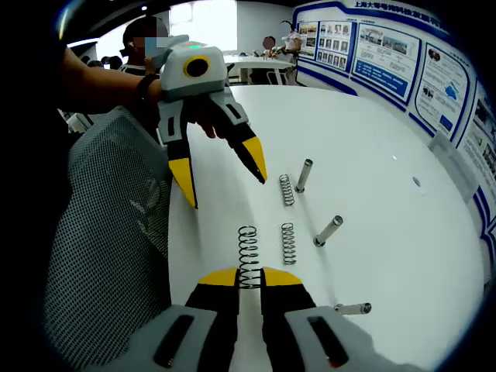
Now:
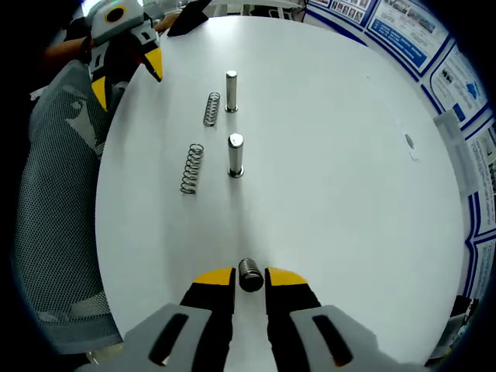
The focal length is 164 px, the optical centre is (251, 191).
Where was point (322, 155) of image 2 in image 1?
[368, 217]
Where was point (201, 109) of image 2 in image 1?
[274, 190]
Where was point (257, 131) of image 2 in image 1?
[325, 207]
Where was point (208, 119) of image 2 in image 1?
[286, 200]
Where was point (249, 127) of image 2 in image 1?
[318, 205]
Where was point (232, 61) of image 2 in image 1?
[279, 141]
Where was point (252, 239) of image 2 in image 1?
[341, 288]
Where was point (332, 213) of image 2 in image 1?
[383, 256]
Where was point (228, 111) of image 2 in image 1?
[297, 191]
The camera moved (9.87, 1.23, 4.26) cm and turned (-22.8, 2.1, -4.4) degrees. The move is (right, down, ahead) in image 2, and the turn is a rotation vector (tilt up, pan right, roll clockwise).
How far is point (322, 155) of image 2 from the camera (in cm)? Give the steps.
Same point in image 1: (368, 217)
Lens distortion: too large to triangulate
Depth by eye: about 18.7 cm
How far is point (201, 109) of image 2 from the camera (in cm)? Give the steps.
Same point in image 1: (274, 190)
Lens distortion: too large to triangulate
Depth by eye: about 19.2 cm
